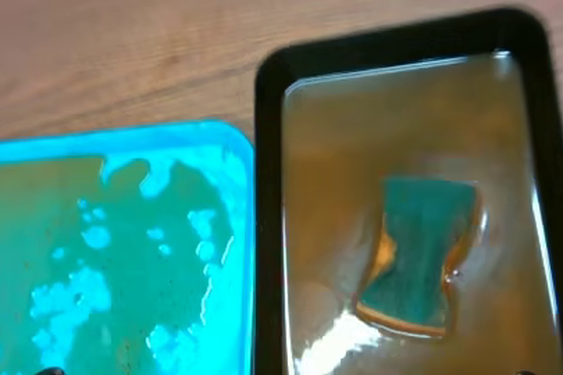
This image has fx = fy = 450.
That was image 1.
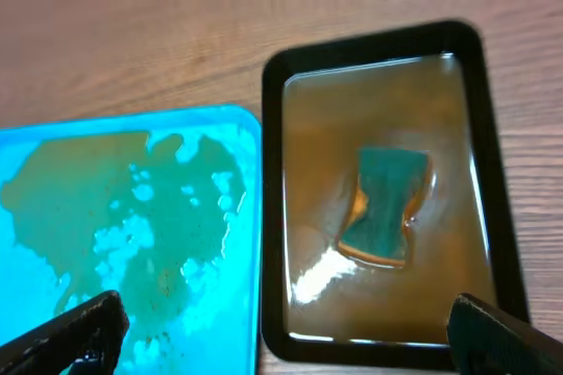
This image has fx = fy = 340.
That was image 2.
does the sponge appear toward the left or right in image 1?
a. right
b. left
a
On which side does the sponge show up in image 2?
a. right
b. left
a
